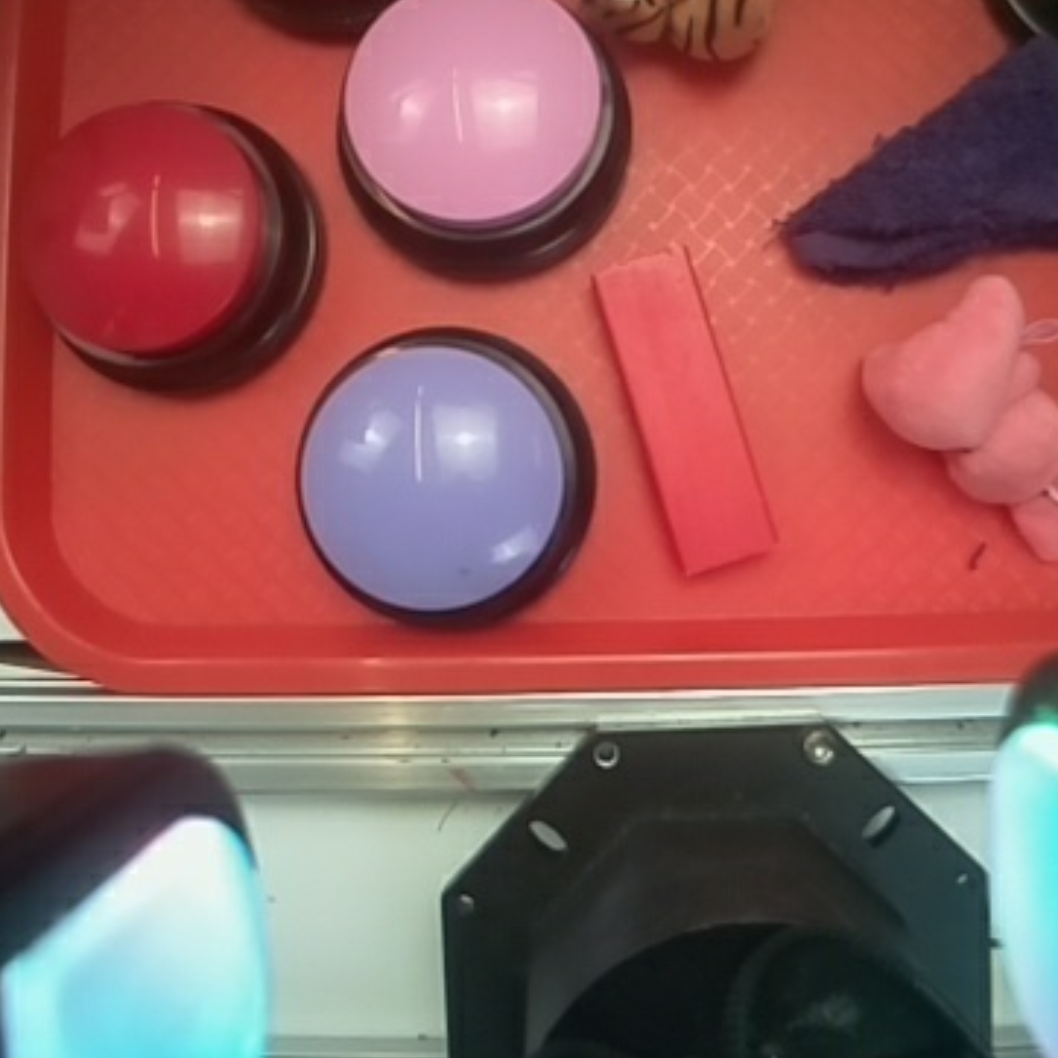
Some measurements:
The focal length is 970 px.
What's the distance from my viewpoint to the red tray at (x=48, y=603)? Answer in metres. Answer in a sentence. The distance from the camera to the red tray at (x=48, y=603) is 0.280 m.
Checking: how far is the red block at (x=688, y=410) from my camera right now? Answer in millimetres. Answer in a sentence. From the lens, the red block at (x=688, y=410) is about 278 mm away.
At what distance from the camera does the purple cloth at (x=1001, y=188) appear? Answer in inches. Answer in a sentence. Seen from the camera, the purple cloth at (x=1001, y=188) lies at a depth of 10.7 in.
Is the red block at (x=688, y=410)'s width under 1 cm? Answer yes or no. No.
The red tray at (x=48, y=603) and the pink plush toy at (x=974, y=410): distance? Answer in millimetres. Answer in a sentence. In the real scene, the red tray at (x=48, y=603) and the pink plush toy at (x=974, y=410) are separated by 270 mm, point to point.
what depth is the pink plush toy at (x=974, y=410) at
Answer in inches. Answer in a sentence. Measured from the camera, the pink plush toy at (x=974, y=410) is 9.8 in away.
